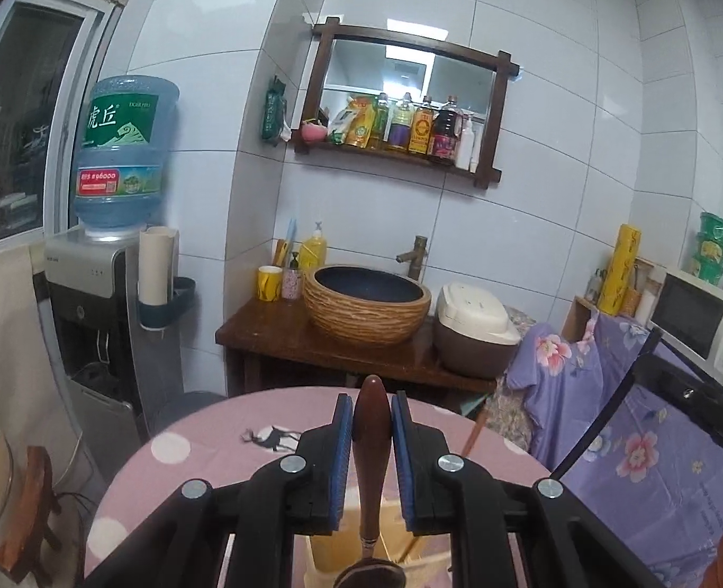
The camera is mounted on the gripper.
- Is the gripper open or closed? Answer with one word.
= Closed
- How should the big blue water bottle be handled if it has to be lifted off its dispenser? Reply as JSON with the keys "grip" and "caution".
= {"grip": "Hold it firmly with two hands or two arms, supporting its weight", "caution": "Keep the opening from spilling by turning it upright as soon as it is lifted off"}
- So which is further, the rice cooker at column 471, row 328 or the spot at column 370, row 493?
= rice cooker
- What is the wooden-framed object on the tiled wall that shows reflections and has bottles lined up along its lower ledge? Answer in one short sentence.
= It is a mirror with a shelf.
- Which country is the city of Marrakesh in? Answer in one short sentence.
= Marrakesh is in Morocco.
